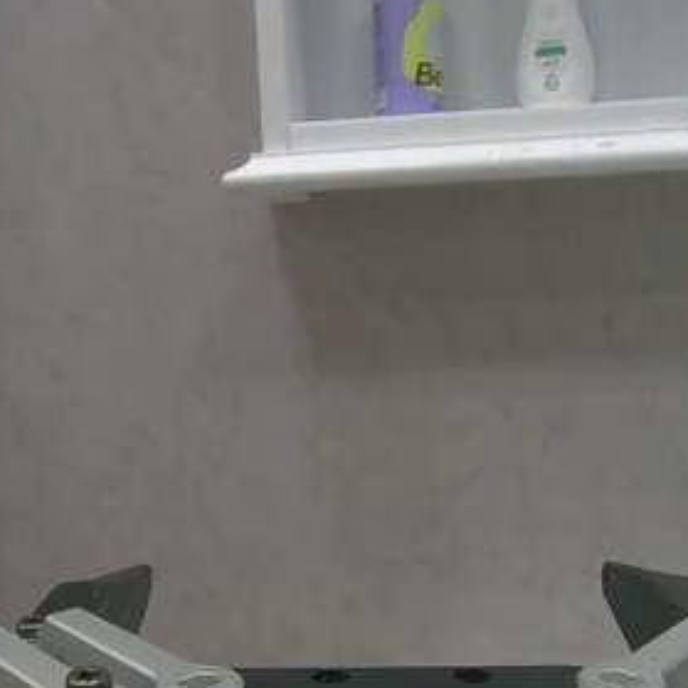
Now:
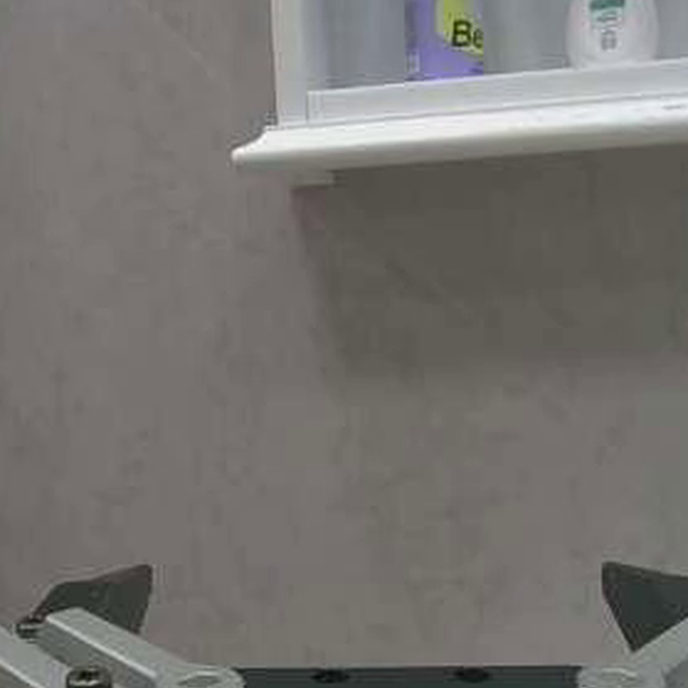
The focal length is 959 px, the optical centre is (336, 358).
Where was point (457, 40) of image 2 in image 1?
[420, 80]
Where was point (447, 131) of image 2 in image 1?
[412, 161]
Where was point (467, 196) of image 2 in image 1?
[428, 215]
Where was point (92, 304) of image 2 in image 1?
[87, 308]
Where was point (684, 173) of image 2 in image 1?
[618, 199]
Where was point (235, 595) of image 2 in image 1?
[215, 574]
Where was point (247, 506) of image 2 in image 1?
[228, 493]
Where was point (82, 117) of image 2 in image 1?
[80, 138]
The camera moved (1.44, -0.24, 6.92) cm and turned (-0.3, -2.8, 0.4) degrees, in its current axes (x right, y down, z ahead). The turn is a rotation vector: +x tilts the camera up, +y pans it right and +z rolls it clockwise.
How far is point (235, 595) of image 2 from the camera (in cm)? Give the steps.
In image 1: (215, 574)
Lens distortion: small
Without the rotation = (215, 574) rotated by (0.3, 2.8, -0.4) degrees = (264, 568)
Disparity in x = 264 - 235 = 29 px
Pixels from centre = 264 - 336 = -72 px
Depth = (focal length * move right - pixels from centre * move ahead) / disparity = (959 * 1.44 - (-72) * 6.92) / 29 = (1380.96 - (-498.24)) / 29 = 1879.2 / 29 = 64.8 cm
